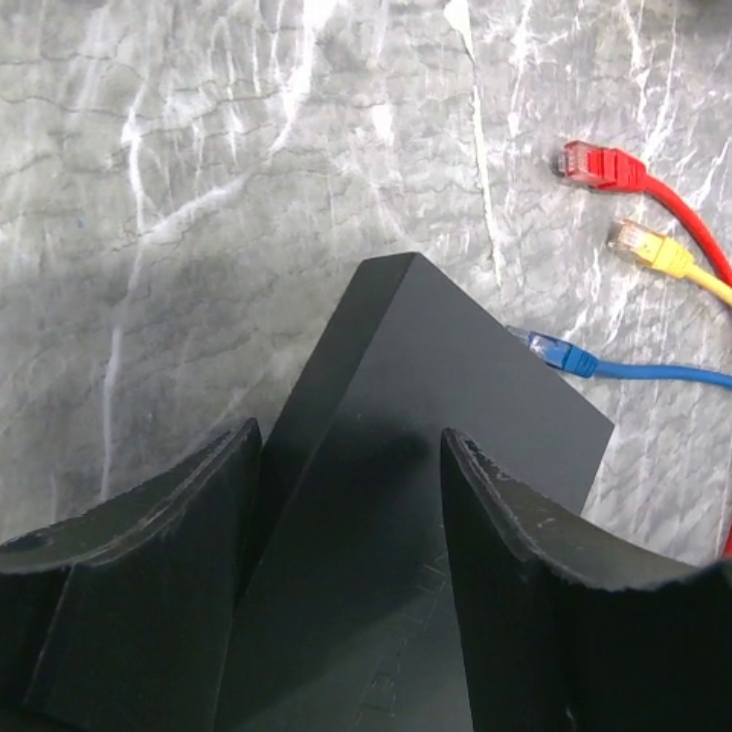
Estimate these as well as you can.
- remaining stroke from the gripper tips to the switch located at 421,397: 1.1 cm
- the switch located at 421,397 left/right of gripper: Right
